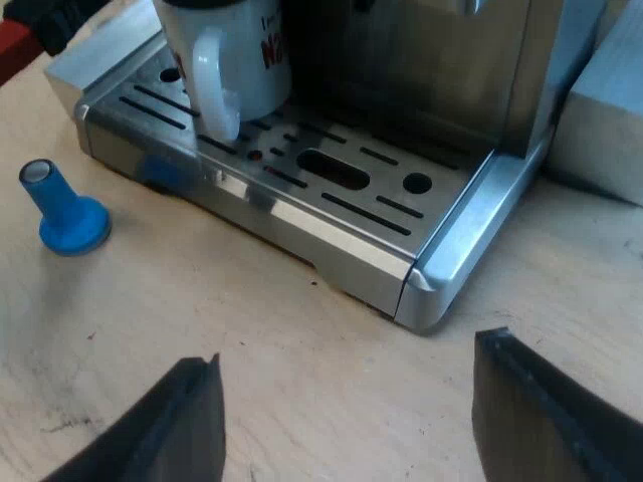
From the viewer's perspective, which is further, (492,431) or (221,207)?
(221,207)

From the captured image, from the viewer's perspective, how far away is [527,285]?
0.419m

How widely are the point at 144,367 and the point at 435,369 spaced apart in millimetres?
189

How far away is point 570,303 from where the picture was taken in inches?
16.10

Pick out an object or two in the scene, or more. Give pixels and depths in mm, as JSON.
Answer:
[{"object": "tamper", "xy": [62, 211], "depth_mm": 438}]

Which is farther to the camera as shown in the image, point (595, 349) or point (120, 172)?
point (120, 172)

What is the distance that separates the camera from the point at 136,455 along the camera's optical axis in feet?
0.259

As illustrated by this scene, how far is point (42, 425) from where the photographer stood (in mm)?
388

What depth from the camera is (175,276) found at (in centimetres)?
44.4

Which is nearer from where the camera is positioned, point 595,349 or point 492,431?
point 492,431

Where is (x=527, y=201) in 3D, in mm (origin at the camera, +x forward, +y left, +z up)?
(460, -147, 38)

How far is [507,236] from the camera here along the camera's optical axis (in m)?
0.443

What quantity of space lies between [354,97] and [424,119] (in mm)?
56

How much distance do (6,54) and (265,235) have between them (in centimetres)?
19.3

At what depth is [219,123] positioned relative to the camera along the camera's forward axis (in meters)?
0.388

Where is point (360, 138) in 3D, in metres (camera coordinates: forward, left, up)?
(0.431, -0.021, 0.080)

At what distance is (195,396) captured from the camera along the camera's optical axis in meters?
0.100

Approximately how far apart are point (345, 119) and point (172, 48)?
4.99 inches
